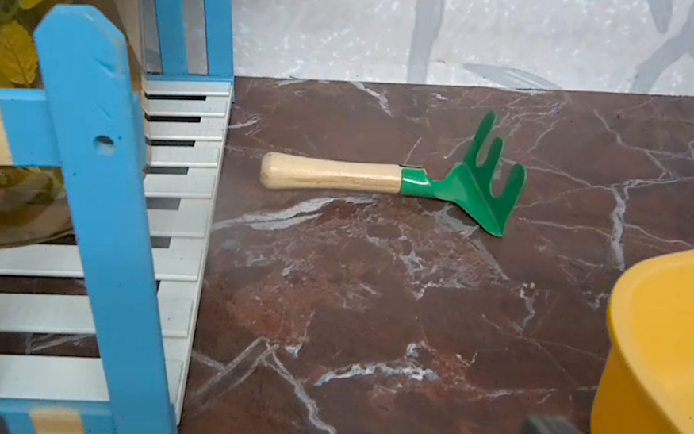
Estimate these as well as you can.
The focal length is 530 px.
**What's nearer the camera in this picture, the point at (586, 13) or the point at (497, 316)?**
The point at (497, 316)

**Answer this for the image: the point at (270, 254) closer to the camera than the point at (399, 361)? True or false?**
False

**How far does the camera sit from the point at (142, 354)? Round it.**
About 18 centimeters

**Check if the point at (75, 18) is closer to camera than the point at (469, 369). True or false?**
True

**Estimate, in the real 3D scene, the distance from the point at (270, 254) to the point at (399, 361). Round it.**
About 9 centimeters

